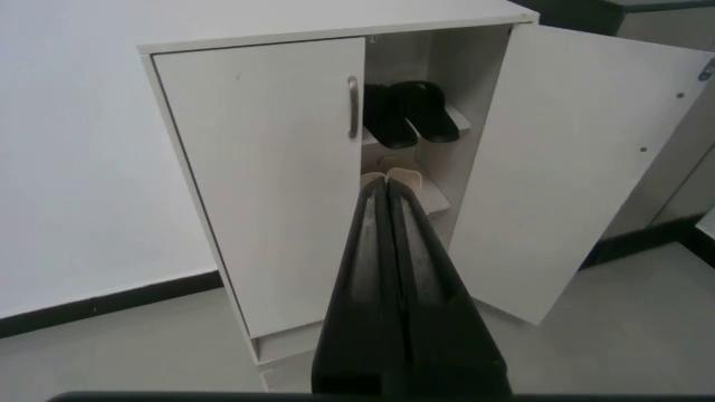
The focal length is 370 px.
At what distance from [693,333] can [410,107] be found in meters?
0.98

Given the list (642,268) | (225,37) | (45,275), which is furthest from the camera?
(642,268)

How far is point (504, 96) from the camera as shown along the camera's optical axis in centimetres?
52.4

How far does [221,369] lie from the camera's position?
0.82m

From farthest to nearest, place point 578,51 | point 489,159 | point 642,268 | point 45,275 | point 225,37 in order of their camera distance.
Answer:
point 642,268, point 45,275, point 489,159, point 578,51, point 225,37

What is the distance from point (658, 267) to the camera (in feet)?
3.52

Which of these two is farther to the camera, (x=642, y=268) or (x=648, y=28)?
(x=642, y=268)

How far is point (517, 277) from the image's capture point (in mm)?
707

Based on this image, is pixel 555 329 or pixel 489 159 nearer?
pixel 489 159

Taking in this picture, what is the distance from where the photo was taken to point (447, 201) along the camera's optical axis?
761mm

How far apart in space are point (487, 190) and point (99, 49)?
25.70 inches

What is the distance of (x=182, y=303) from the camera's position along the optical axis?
0.93 m

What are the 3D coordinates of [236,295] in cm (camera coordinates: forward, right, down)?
(61.6, -19.9, 15.3)

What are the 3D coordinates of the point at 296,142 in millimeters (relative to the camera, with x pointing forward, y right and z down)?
(464, -73, -78)

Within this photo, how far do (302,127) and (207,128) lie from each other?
4.30 inches

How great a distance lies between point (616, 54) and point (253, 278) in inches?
23.33

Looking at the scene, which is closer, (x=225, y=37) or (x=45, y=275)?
(x=225, y=37)

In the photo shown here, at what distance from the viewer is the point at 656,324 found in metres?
0.96

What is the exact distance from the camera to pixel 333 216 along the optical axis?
574mm

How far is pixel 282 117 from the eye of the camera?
436mm

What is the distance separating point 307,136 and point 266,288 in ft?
0.99

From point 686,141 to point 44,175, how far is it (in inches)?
51.50

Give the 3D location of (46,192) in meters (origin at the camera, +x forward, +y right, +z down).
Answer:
(0.671, -0.564, -0.021)
